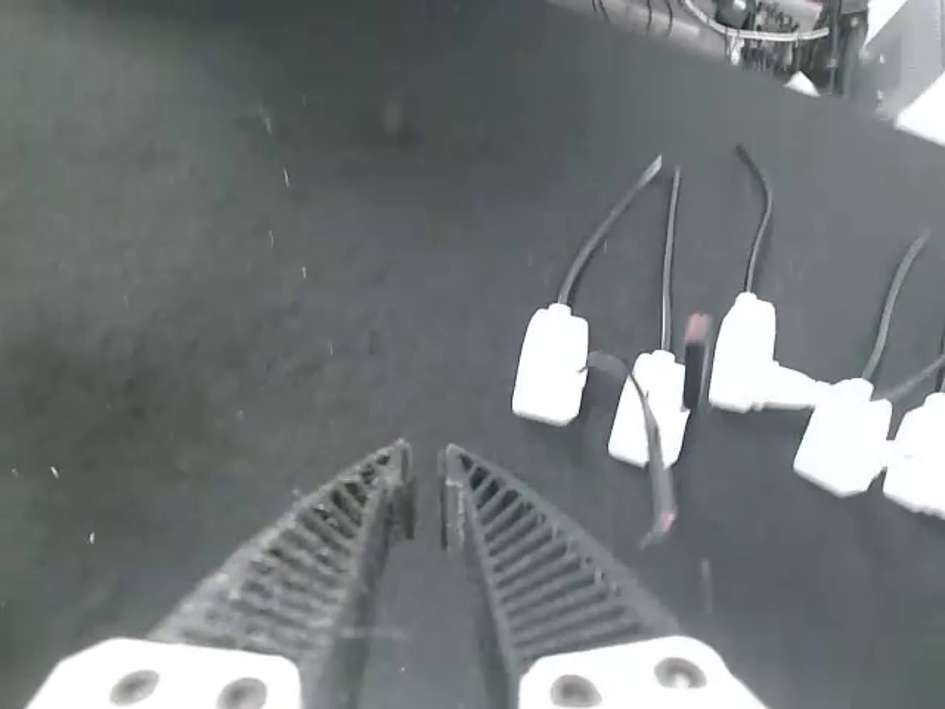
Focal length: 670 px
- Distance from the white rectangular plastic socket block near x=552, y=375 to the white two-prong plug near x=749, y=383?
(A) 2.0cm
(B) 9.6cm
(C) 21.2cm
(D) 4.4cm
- B
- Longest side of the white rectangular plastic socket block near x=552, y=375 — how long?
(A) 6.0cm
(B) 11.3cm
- A
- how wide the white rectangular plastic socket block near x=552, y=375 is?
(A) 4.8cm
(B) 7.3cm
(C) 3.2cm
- C
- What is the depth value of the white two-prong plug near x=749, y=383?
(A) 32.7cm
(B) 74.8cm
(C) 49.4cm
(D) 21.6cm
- A
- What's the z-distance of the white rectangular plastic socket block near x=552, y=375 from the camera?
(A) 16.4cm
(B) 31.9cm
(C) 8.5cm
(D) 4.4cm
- B
